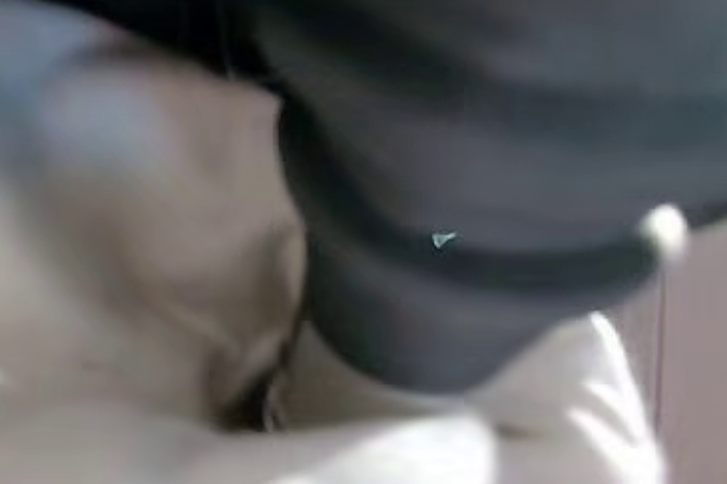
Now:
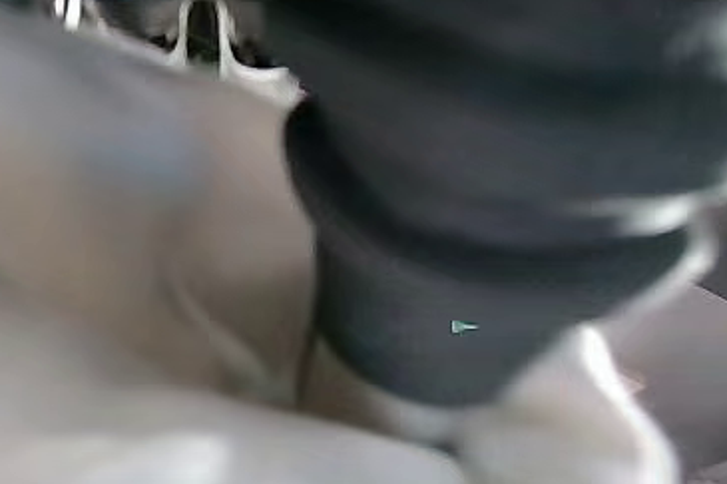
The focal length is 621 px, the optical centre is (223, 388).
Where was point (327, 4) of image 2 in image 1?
on the gripper
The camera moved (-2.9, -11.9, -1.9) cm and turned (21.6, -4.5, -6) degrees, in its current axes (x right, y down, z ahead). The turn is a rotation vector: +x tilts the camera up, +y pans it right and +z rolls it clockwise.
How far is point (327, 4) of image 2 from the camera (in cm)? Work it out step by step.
Match in image 1: it moves with the camera, so can't triangulate
Estimated depth ≈ 7.5 cm
